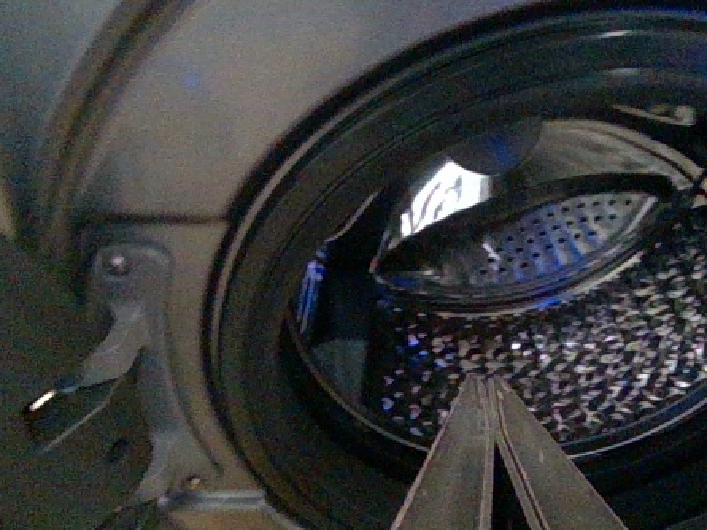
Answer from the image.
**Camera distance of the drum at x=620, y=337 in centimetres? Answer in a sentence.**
The drum at x=620, y=337 sits about 69.5 cm away.

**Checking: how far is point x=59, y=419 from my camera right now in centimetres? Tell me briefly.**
Depth: 26.0 cm.

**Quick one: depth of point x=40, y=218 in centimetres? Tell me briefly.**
25.4 cm or so.

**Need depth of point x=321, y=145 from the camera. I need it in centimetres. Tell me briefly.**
Somewhere near 23.9 cm.

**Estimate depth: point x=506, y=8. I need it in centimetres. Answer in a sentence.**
The camera is 20.5 cm from point x=506, y=8.

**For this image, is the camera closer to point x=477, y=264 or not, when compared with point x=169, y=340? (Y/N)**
N

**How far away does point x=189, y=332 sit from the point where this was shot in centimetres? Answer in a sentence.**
The camera is 29.7 cm from point x=189, y=332.

